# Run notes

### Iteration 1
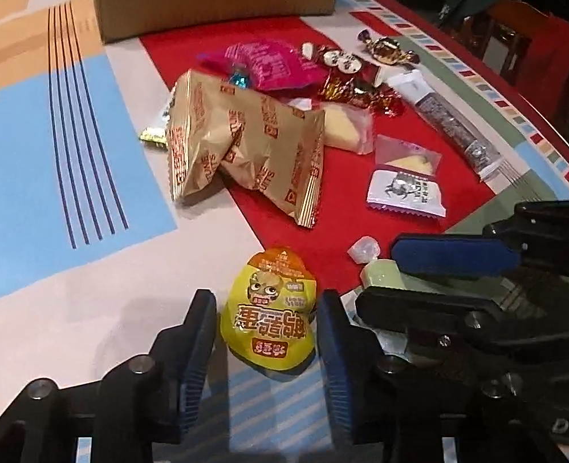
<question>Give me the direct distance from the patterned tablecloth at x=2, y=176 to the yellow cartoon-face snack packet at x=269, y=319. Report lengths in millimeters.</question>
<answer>Roughly 164 mm.</answer>
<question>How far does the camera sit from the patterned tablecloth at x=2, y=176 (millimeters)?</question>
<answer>Roughly 147 mm.</answer>

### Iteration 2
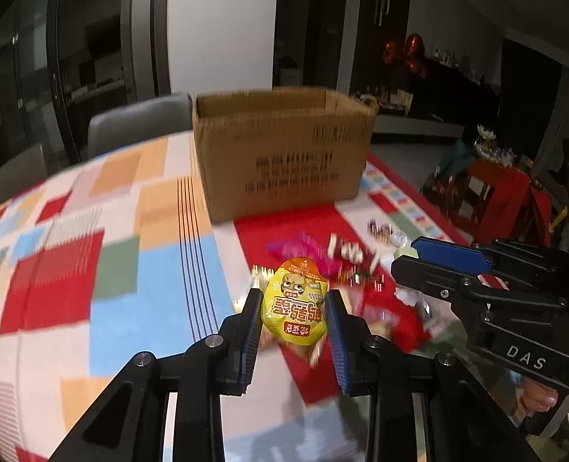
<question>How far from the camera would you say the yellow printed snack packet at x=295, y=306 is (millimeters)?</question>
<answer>Roughly 112 mm.</answer>
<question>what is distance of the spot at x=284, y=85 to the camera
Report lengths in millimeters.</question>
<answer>Roughly 3077 mm.</answer>
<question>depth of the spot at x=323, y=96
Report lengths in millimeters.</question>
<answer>Roughly 381 mm.</answer>
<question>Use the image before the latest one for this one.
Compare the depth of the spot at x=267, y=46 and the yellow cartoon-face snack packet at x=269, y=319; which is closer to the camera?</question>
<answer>The yellow cartoon-face snack packet at x=269, y=319.</answer>
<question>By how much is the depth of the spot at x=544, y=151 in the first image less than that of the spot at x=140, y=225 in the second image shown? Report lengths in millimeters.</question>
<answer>77 mm.</answer>

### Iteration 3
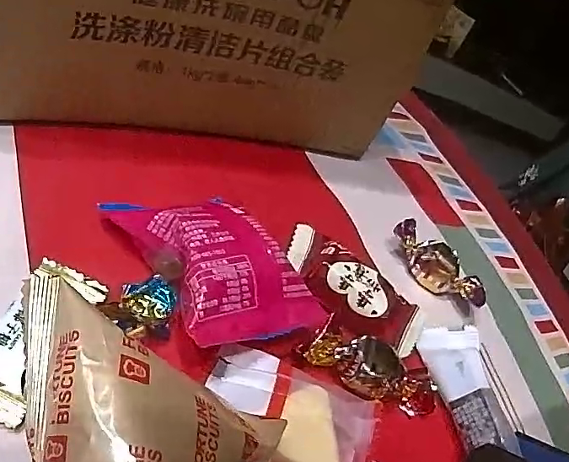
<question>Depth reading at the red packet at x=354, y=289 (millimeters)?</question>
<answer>Roughly 200 mm.</answer>

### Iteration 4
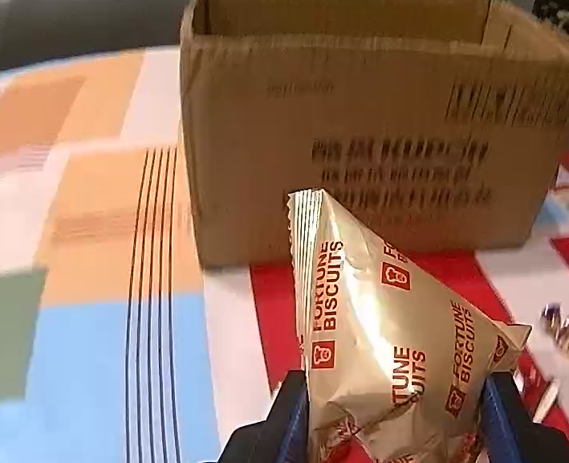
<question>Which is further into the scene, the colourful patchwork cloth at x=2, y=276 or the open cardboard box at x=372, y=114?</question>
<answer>The colourful patchwork cloth.</answer>
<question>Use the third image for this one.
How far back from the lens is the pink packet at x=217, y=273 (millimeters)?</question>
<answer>Roughly 162 mm.</answer>

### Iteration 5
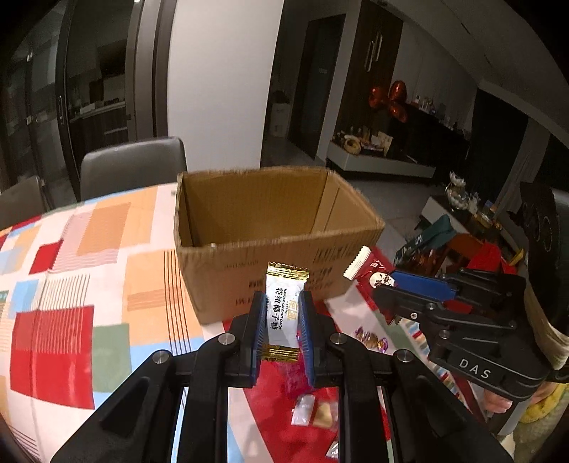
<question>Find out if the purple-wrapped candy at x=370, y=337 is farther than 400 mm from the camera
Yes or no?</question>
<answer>No.</answer>
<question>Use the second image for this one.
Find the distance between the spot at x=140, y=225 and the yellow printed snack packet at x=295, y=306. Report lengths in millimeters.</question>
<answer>Roughly 317 mm.</answer>
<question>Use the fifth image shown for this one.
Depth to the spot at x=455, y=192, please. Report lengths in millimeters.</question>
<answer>Roughly 1518 mm.</answer>

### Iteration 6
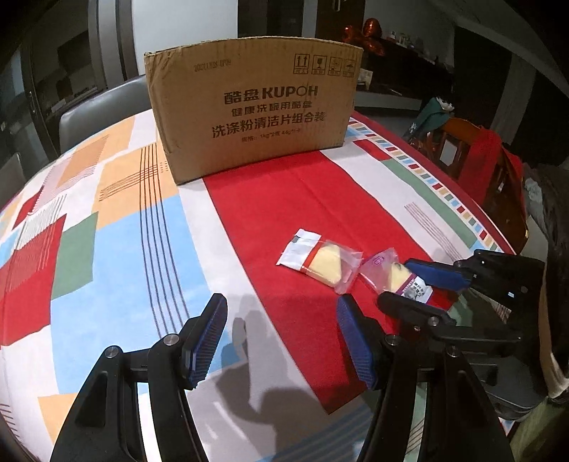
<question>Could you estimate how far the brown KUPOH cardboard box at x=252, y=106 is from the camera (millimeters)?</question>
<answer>Roughly 186 mm.</answer>
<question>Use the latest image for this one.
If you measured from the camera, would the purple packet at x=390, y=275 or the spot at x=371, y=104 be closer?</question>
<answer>The purple packet at x=390, y=275.</answer>
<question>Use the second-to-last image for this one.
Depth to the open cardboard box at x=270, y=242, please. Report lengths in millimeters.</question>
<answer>Roughly 193 mm.</answer>
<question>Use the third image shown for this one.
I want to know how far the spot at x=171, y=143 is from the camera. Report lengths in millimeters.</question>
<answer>Roughly 248 mm.</answer>
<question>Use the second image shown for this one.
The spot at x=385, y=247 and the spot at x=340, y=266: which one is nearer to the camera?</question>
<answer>The spot at x=340, y=266.</answer>
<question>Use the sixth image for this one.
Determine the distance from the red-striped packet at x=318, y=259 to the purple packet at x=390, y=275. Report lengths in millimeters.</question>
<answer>Roughly 59 mm.</answer>
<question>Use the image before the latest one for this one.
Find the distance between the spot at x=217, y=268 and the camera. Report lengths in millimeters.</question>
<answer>Roughly 194 mm.</answer>
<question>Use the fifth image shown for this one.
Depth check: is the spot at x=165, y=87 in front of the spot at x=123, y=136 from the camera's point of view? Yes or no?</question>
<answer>Yes.</answer>
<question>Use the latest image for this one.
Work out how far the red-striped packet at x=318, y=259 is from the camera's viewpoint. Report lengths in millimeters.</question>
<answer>Roughly 163 mm.</answer>
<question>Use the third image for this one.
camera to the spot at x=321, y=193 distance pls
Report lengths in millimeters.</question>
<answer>Roughly 272 mm.</answer>
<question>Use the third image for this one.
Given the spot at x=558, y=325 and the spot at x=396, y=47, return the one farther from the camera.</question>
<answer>The spot at x=558, y=325.</answer>
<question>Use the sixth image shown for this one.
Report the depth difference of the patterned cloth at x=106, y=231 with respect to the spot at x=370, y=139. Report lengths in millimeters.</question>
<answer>Roughly -134 mm.</answer>
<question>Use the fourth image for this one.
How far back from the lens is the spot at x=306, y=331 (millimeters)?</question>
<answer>Roughly 105 mm.</answer>
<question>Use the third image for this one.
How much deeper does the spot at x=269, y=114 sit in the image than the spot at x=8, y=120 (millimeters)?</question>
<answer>Roughly 57 mm.</answer>
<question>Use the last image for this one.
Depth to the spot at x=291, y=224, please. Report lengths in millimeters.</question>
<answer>Roughly 194 mm.</answer>
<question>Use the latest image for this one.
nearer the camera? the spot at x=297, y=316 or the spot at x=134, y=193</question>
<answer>The spot at x=297, y=316.</answer>
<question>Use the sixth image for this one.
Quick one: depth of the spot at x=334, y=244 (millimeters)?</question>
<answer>Roughly 174 mm.</answer>
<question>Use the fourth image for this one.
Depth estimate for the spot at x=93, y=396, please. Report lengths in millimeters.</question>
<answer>Roughly 245 mm.</answer>
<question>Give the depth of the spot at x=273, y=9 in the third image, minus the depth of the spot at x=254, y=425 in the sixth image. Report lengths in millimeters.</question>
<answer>121 mm.</answer>
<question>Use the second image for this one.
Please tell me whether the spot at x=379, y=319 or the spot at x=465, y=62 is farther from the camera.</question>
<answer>The spot at x=465, y=62.</answer>
